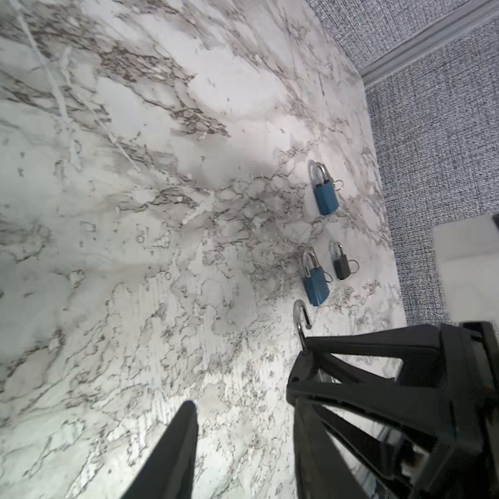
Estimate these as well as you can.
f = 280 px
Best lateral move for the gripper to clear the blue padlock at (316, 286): left.
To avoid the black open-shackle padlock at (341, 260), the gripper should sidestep left.
